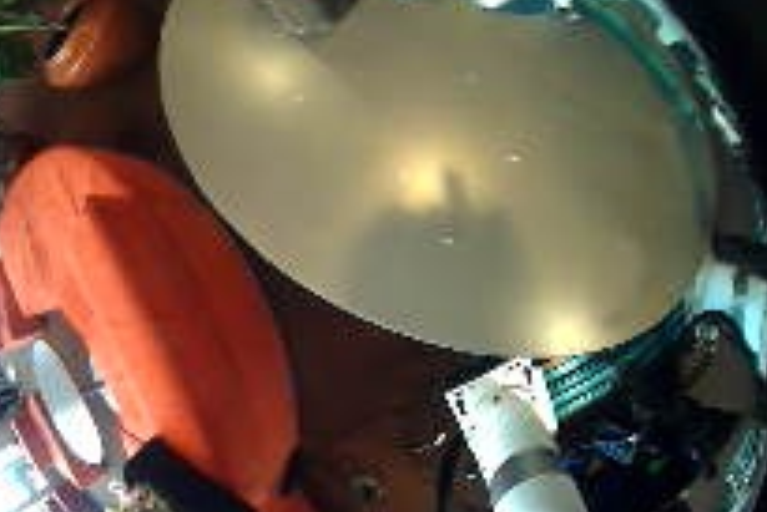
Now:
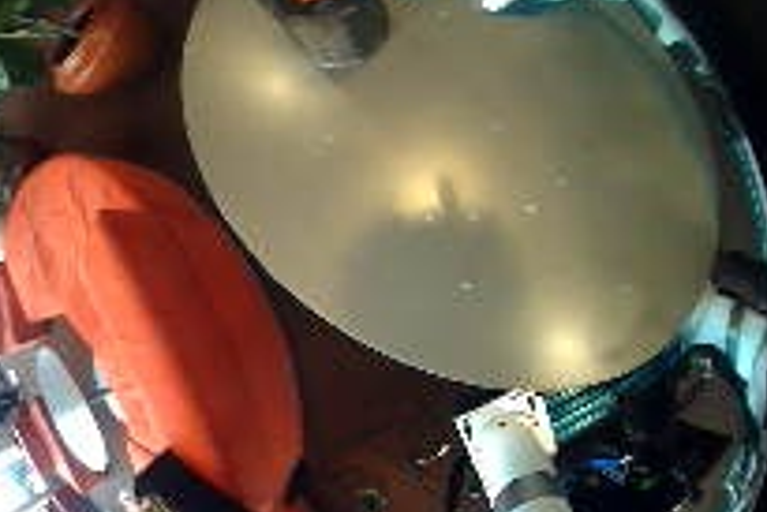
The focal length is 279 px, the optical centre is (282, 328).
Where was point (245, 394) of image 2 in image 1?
[235, 380]
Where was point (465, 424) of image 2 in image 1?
[458, 398]
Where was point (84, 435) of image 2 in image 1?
[81, 430]
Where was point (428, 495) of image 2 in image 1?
[425, 483]
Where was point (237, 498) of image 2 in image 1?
[227, 487]
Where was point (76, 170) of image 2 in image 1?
[67, 161]
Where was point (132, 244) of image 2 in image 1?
[121, 232]
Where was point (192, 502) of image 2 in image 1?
[181, 490]
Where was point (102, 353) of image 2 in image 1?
[95, 344]
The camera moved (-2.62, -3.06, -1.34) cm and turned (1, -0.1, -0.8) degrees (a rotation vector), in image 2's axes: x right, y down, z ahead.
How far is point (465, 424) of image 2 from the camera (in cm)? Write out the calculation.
Same point in image 1: (458, 398)
Lens distortion: too large to triangulate
Depth ~ 35.4 cm
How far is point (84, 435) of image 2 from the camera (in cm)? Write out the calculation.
Same point in image 1: (81, 430)
Lens distortion: too large to triangulate
Depth ~ 147.7 cm
